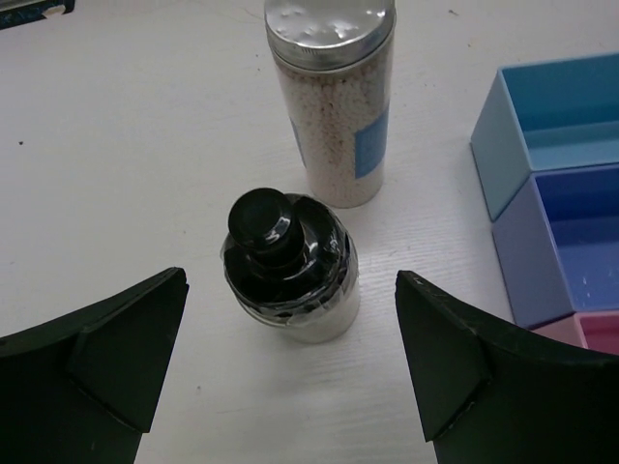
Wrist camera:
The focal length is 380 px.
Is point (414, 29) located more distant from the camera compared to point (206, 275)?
yes
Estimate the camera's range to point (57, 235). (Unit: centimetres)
Around 32.0 centimeters.
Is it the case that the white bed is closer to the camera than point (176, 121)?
I can't find the white bed in this picture.
